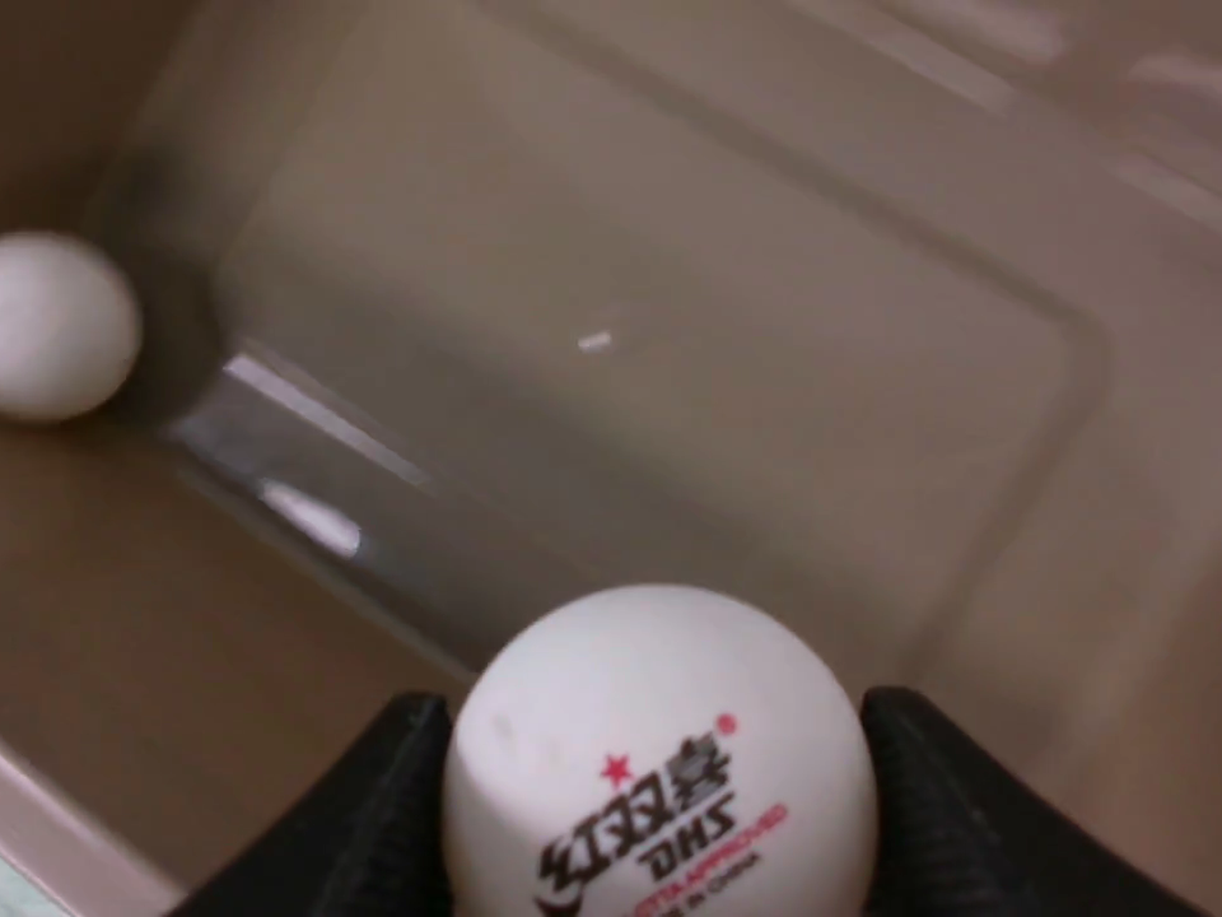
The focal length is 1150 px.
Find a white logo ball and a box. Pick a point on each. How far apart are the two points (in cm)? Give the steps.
White logo ball: at (654, 763), depth ≈ 9.1 cm
Box: at (792, 383), depth ≈ 23.4 cm
Difference across the image ≈ 5.3 cm
Depth difference = 23.4 - 9.1 = 14.3 cm
Total distance = √(difference across the image² + depth difference²) = √(5.3² + 14.3²) = 15.3 cm
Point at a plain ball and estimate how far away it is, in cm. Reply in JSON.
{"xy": [35, 325], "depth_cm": 21.9}
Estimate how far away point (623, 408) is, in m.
0.24
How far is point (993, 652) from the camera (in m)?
0.22
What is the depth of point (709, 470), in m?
0.24
